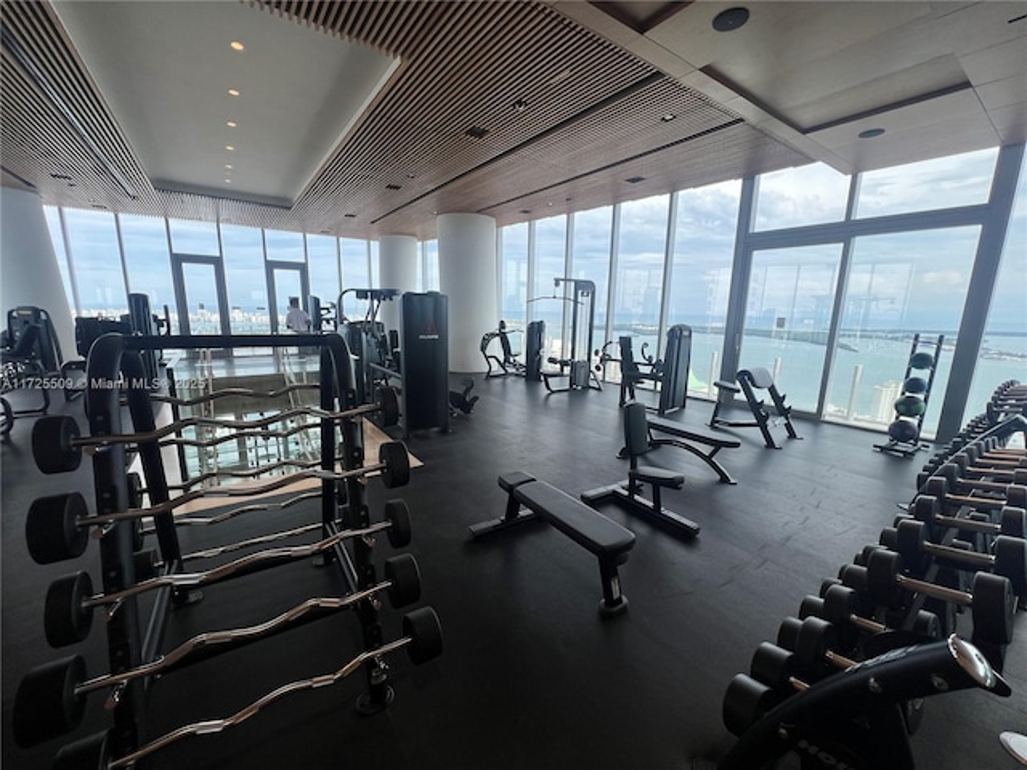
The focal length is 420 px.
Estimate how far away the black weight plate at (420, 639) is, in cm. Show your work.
Opposite edges: (416, 609), (430, 661)
Real size ≈ 19.0 cm
Size in the image = sqrt((430 - 416)^2 + (661 - 609)^2) = 54 px
Depth = focal length * real size / size in the image = 420 * 19.0 / 54 = 147.8 cm
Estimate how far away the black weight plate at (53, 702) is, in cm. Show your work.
Opposite edges: (81, 656), (17, 745)
Real size ≈ 25.9 cm
Size in the image = sqrt((81 - 17)^2 + (745 - 656)^2) = 110 px
Depth = focal length * real size / size in the image = 420 * 25.9 / 110 = 98.9 cm
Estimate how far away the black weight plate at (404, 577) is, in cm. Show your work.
Opposite edges: (399, 555), (407, 606)
Real size ≈ 18.3 cm
Size in the image = sqrt((407 - 399)^2 + (606 - 555)^2) = 52 px
Depth = focal length * real size / size in the image = 420 * 18.3 / 52 = 147.8 cm
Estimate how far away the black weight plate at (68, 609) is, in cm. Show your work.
Opposite edges: (68, 575), (68, 645)
Real size ≈ 17.9 cm
Size in the image = 645 - 575 = 70 px
Depth = focal length * real size / size in the image = 420 * 17.9 / 70 = 107.4 cm
